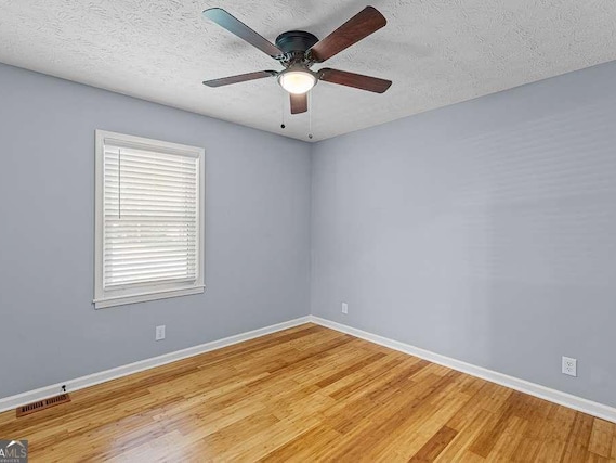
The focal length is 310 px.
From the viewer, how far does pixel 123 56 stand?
2.21 metres

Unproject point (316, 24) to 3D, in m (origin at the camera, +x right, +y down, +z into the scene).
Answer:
(0.05, -1.24, 1.87)

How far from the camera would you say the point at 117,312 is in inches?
111

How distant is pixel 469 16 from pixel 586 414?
2872 mm

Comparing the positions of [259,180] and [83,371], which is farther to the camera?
[259,180]

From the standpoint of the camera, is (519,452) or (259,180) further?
(259,180)

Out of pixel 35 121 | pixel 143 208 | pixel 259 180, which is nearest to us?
pixel 35 121

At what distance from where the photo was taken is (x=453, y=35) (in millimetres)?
1983

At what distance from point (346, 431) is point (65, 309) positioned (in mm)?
2415

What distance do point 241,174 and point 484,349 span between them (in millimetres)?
3108

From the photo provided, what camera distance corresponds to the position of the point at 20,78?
2.34 meters

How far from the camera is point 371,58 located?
226 centimetres

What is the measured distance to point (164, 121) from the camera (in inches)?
122

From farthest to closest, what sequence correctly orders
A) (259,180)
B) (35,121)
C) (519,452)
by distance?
(259,180)
(35,121)
(519,452)

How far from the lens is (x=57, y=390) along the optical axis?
8.18 ft

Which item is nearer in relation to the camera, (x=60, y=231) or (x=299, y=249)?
(x=60, y=231)

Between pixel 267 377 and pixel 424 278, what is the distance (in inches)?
73.8

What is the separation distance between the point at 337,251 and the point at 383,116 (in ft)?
5.76

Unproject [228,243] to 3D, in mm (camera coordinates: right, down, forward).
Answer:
(-922, 138, 3611)

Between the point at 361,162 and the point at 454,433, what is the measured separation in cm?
287

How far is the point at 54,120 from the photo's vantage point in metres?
2.49

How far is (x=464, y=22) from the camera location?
6.10ft

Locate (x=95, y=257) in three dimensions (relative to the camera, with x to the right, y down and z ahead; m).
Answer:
(-1.84, 0.23, 2.68)
